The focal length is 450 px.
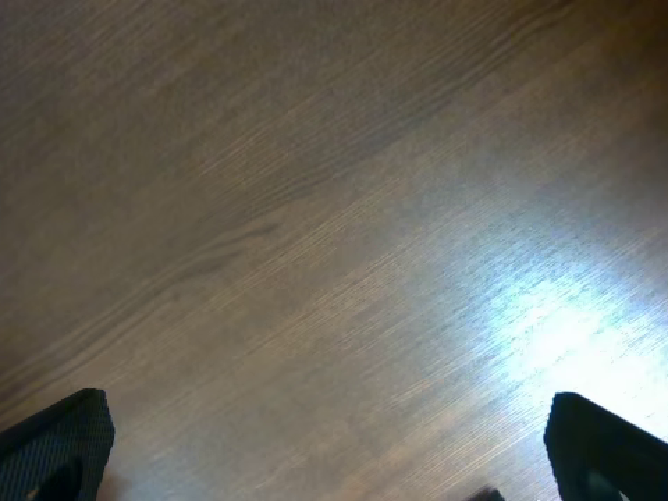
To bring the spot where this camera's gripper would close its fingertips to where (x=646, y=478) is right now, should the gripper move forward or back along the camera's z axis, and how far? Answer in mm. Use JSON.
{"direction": "back", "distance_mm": 28}

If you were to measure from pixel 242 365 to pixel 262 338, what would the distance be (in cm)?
2.9

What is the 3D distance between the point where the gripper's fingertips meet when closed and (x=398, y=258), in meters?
0.286

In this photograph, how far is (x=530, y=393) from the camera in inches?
16.02

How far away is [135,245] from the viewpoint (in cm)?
35.6

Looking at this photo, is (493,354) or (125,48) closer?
(125,48)

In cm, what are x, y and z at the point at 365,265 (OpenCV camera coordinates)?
(2.6, 1.2, 37.3)

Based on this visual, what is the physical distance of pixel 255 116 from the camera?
0.346 metres

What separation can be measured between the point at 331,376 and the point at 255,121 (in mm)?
220

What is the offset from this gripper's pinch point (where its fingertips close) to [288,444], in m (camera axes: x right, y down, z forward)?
(-0.039, 0.137, 0.303)

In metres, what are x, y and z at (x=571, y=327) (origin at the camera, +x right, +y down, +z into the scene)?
(0.209, 0.068, 0.399)

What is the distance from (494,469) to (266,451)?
211 millimetres

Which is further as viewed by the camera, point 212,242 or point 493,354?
point 493,354

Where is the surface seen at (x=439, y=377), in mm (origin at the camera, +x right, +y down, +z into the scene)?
(92, 112, 397)

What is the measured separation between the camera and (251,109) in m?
0.345

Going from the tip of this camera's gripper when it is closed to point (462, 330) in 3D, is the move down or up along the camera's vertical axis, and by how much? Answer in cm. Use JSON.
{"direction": "down", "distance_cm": 3.4}

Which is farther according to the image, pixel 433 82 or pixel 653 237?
pixel 653 237

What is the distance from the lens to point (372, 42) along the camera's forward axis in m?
0.343

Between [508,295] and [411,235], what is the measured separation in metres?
0.101

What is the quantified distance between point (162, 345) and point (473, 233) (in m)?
0.275

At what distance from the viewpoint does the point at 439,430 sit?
0.407 meters

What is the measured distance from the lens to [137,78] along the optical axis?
334 millimetres

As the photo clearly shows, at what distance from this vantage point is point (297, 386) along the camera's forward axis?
0.388 m

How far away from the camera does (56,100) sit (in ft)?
1.092

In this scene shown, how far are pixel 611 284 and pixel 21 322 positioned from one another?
49.7 centimetres
